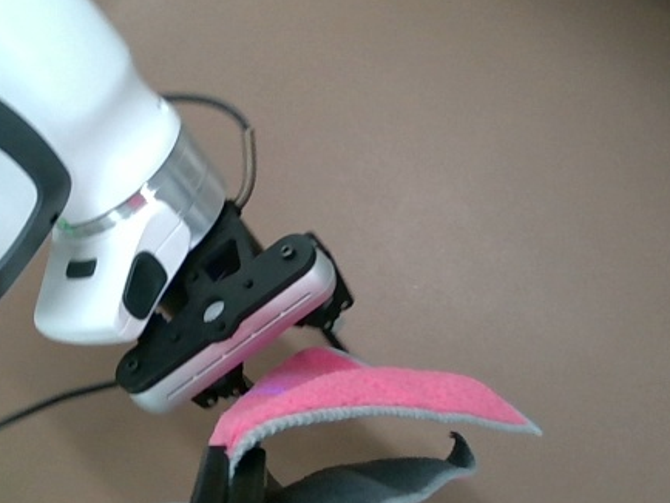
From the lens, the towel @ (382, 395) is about 19.1 centimetres away.
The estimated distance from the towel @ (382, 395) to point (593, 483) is 41.4 centimetres.
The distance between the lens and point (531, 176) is 58.6 centimetres.
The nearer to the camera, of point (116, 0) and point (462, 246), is point (462, 246).
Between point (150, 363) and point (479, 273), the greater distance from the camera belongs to point (479, 273).
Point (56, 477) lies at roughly 58.6 centimetres from the camera.
